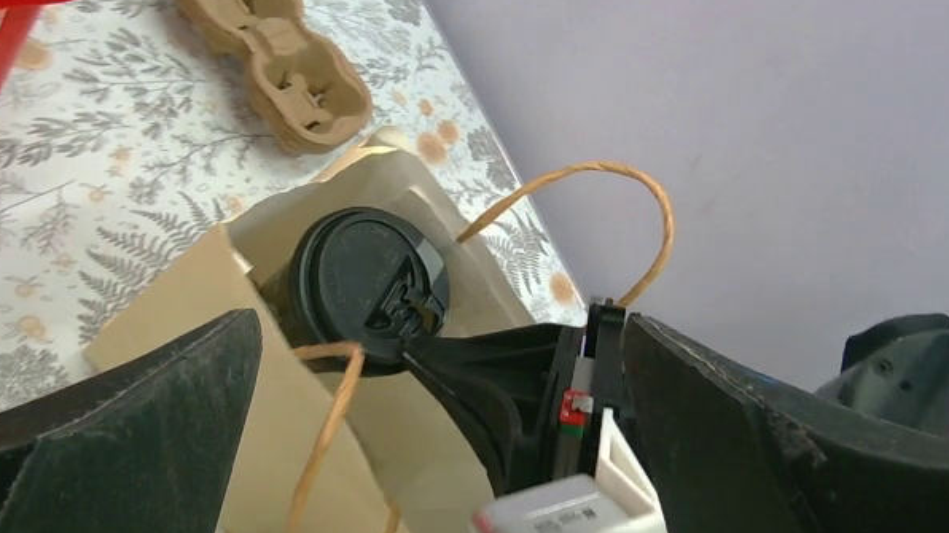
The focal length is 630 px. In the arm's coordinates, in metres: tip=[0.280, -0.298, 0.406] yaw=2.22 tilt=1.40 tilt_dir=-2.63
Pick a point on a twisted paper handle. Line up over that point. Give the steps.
Twisted paper handle: at (349, 350)
Spot straight below the gripper: (88, 479)
Gap right in the image ≈ 0.052 m
Gap up in the image ≈ 0.039 m
Image right, in the arm's axes = (cos(yaw), sin(yaw)) = (cos(2.22), sin(2.22)) = (-0.605, 0.797)
Image up, in the arm's axes = (-sin(yaw), cos(yaw)) = (-0.797, -0.605)
Move = gap right × image right + gap up × image up = 0.052 × (-0.605, 0.797) + 0.039 × (-0.797, -0.605) = (-0.063, 0.018) m
Target = tip + move = (0.280, -0.298) + (-0.063, 0.018) = (0.217, -0.280) m
Distance to move = √((-0.063)² + 0.018²) = 0.066 m
Already lined up (within 0.02 m)? 0.066 ≥ 0.02, so no
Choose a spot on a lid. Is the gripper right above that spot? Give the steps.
Lid: at (370, 274)
Spot straight below the gripper: (88, 479)
Gap right in the image ≈ 0.061 m
Gap up in the image ≈ 0.082 m
Image right, in the arm's axes = (cos(yaw), sin(yaw)) = (cos(2.22), sin(2.22)) = (-0.605, 0.797)
Image up, in the arm's axes = (-sin(yaw), cos(yaw)) = (-0.797, -0.605)
Move = gap right × image right + gap up × image up = 0.061 × (-0.605, 0.797) + 0.082 × (-0.797, -0.605) = (-0.102, -0.001) m
Target = tip + move = (0.280, -0.298) + (-0.102, -0.001) = (0.178, -0.299) m
Distance to move = √((-0.102)² + (-0.001)²) = 0.102 m
Lined up (within 0.02 m)? 0.102 ≥ 0.02, so no
